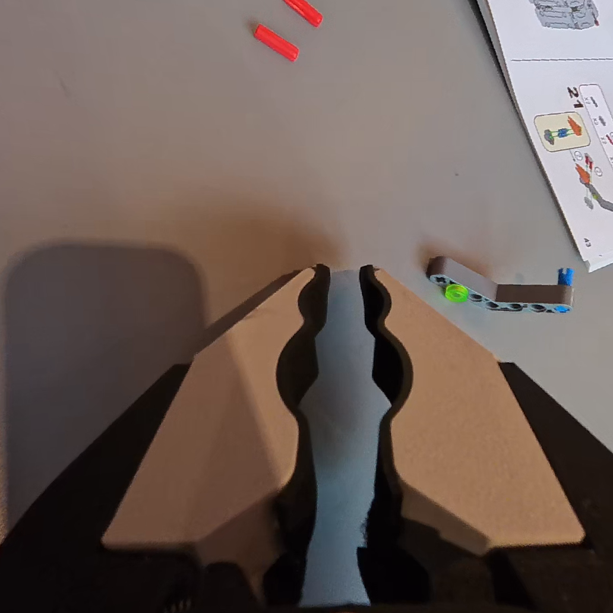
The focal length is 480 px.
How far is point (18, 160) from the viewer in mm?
136

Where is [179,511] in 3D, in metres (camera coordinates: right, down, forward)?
(-0.017, 0.029, 0.069)

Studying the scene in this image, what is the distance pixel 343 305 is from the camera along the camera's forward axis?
157mm

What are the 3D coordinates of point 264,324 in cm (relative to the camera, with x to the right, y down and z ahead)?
(-0.9, 0.4, 10.8)

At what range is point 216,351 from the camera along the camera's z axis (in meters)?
0.101

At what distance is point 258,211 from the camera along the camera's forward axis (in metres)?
0.156

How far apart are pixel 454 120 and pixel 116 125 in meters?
0.130

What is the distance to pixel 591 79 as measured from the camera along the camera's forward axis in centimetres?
23.5

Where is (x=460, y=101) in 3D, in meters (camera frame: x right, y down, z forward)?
(0.067, -0.088, 0.201)

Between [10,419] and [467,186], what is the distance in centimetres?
17.0

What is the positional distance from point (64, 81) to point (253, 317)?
0.095 m

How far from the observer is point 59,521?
0.229ft

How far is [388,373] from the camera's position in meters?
0.104

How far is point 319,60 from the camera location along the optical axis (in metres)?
0.180

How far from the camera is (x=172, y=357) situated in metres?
0.136
